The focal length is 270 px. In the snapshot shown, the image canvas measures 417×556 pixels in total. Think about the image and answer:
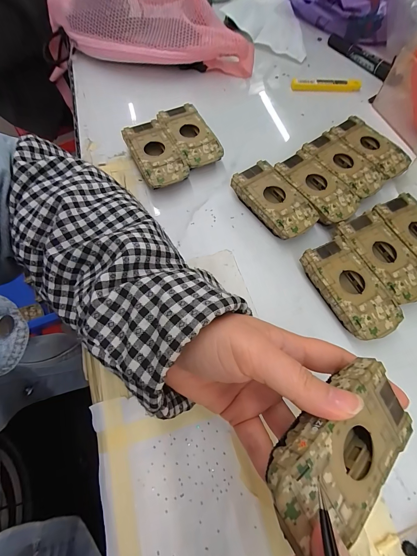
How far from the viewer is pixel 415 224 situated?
28.6 centimetres

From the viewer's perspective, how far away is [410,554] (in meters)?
0.186

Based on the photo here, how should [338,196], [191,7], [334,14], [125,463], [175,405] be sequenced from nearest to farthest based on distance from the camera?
[175,405]
[125,463]
[338,196]
[191,7]
[334,14]

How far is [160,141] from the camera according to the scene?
0.318 m

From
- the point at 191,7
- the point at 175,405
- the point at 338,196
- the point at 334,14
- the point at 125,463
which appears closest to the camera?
the point at 175,405

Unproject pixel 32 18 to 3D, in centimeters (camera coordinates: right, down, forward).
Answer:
(-30.2, -44.6, 46.1)

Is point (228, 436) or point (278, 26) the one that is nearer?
point (228, 436)

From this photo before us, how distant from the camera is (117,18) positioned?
1.188 ft

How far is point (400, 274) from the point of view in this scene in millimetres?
255

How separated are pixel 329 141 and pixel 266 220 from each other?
0.464 ft

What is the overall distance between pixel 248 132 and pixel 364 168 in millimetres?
154

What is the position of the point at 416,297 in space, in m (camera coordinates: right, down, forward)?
(0.194, 0.018, 0.249)

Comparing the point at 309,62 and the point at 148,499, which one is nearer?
the point at 148,499

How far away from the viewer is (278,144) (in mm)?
370

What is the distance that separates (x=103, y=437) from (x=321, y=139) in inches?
15.21

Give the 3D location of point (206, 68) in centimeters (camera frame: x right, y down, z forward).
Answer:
(-0.3, -31.7, 40.7)

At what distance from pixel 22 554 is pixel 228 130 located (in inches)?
18.71

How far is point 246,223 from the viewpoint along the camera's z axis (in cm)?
30.2

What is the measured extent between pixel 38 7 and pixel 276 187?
488 mm

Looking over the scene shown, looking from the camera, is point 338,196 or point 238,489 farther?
point 338,196

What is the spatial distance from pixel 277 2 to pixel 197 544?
2.446 feet

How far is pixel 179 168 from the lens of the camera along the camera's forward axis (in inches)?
11.94

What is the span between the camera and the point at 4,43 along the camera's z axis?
0.492 meters
